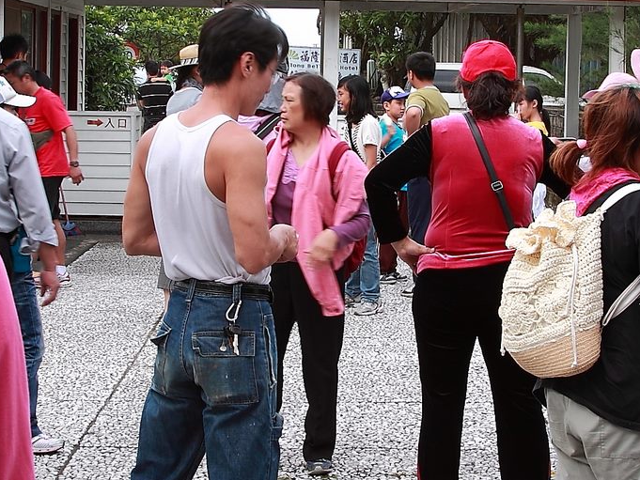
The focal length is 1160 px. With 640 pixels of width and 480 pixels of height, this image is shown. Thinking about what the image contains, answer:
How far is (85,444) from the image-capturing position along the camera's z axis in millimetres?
5550

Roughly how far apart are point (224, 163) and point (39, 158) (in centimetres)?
615

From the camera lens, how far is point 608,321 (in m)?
3.07

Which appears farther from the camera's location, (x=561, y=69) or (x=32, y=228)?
(x=561, y=69)

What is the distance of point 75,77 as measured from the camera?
15.8 metres

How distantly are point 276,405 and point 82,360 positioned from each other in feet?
12.9

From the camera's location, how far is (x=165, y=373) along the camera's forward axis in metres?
3.34

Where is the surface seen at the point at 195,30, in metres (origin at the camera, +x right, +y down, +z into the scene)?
(-5.48, -9.18, 50.19)

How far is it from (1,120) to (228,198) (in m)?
1.86

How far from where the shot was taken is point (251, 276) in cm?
327

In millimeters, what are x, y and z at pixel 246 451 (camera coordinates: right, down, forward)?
(-205, 589, 3293)

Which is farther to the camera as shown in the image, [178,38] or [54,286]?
[178,38]

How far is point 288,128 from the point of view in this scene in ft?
16.7

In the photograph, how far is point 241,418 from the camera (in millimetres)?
3288

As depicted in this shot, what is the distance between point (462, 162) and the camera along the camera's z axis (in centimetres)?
422

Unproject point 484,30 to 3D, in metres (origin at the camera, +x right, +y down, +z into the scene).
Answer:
(4.29, -5.46, 29.78)

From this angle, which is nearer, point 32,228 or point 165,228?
point 165,228

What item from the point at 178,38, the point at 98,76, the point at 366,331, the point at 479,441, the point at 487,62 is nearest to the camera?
the point at 487,62

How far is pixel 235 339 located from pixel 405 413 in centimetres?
301

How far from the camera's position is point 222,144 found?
316cm

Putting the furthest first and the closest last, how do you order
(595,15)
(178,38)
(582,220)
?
(178,38) > (595,15) > (582,220)

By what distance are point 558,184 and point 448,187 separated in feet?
1.32

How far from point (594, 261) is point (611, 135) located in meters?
0.39
